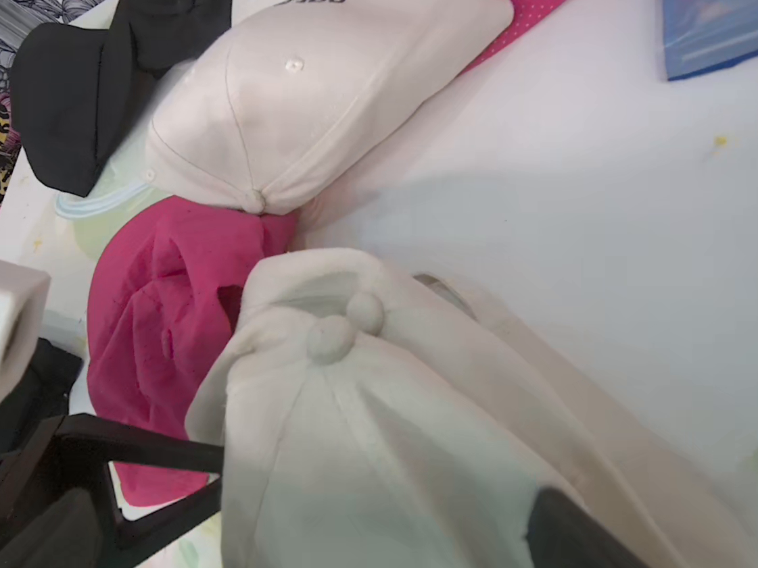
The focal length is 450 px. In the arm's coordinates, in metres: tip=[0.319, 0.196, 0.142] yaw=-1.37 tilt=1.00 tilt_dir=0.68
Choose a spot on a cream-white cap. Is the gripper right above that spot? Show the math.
Cream-white cap: pixel (317, 75)
Spot straight below the gripper: (371, 495)
Error right in the picture ≈ -0.039 m
Error up in the picture ≈ 0.165 m
Picture right, in the arm's axes = (cos(yaw), sin(yaw)) = (cos(-1.37), sin(-1.37)) = (0.199, -0.980)
Picture up, in the arm's axes = (-sin(yaw), cos(yaw)) = (0.980, 0.199)
Move = error right × picture right + error up × picture up = -0.039 × (0.199, -0.980) + 0.165 × (0.980, 0.199) = (0.154, 0.071) m
New position = tip + move = (0.319, 0.196) + (0.154, 0.071) = (0.473, 0.267) m
Distance to move = √(0.154² + 0.071²) = 0.170 m
Lined up (within 0.02 m)? 0.170 ≥ 0.02, so no
